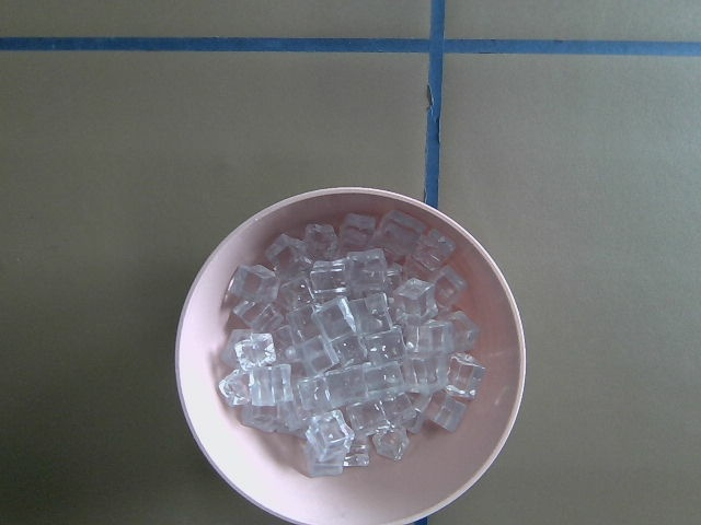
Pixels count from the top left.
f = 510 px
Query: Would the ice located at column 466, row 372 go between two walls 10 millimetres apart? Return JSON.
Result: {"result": false}
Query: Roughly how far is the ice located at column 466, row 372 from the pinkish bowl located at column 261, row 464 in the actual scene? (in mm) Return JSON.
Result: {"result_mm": 146}
